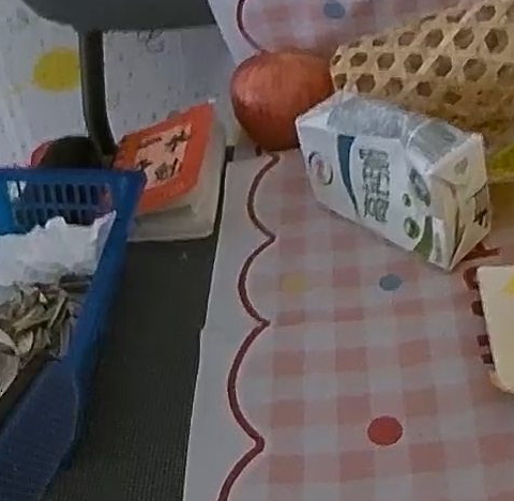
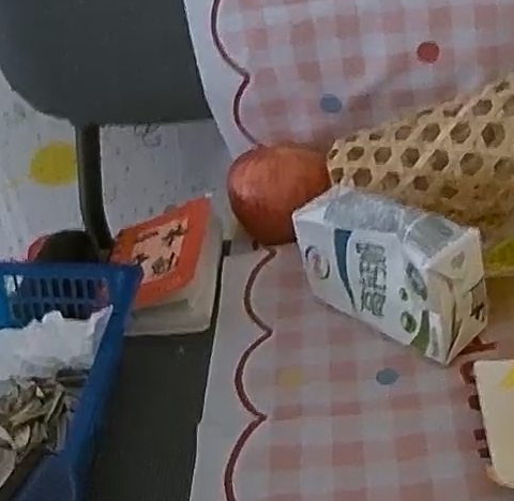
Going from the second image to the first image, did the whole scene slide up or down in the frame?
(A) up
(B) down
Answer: A
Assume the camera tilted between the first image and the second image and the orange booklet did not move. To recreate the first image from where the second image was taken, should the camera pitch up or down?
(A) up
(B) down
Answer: B
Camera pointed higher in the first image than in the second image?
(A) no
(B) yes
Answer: A
